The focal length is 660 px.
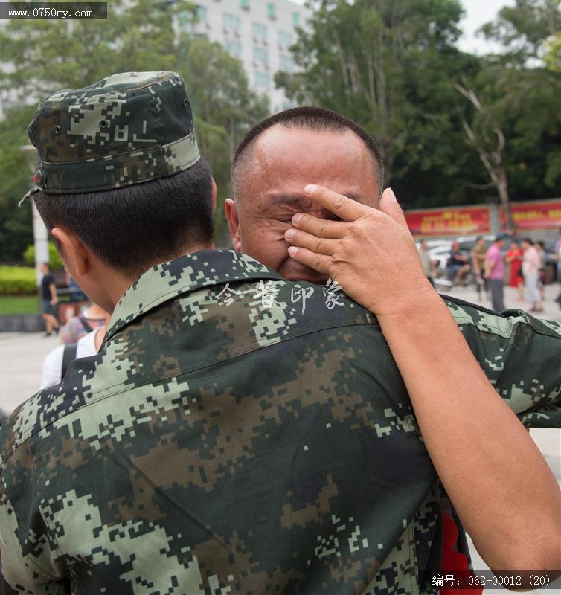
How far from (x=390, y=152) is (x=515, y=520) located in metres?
34.7

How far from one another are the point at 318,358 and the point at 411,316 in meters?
0.20

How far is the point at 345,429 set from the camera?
117 centimetres

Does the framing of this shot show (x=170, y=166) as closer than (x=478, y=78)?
Yes

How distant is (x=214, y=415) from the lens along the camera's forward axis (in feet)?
3.75

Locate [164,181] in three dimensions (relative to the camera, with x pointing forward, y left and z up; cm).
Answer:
(128, 22, 22)

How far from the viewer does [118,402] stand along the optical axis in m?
1.16

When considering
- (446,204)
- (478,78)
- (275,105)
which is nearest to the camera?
(478,78)

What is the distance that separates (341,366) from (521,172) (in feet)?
117

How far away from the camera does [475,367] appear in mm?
1211

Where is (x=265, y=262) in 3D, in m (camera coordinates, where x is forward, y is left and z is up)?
(1.64, 0.04, 0.09)

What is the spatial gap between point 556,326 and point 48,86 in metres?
23.3

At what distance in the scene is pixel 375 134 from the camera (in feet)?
111

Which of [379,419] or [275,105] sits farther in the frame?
[275,105]

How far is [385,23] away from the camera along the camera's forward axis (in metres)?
36.4

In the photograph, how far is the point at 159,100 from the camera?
4.30ft

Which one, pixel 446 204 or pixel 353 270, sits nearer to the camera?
pixel 353 270

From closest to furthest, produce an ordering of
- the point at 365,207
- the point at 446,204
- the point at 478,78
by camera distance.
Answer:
the point at 365,207 < the point at 478,78 < the point at 446,204

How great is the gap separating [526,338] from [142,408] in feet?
2.51

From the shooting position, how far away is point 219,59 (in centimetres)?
3938

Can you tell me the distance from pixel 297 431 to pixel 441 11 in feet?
130

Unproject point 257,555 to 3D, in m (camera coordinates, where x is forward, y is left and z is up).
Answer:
(1.12, 0.04, -0.44)

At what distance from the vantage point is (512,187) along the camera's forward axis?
114 feet
